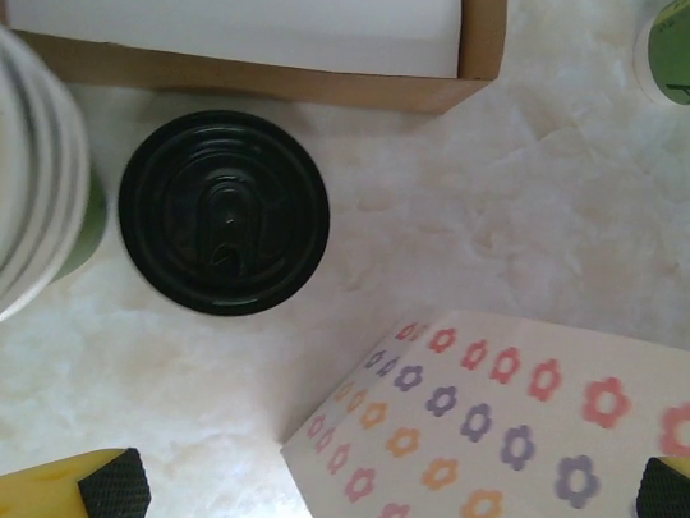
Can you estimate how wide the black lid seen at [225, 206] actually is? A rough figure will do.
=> 9 centimetres
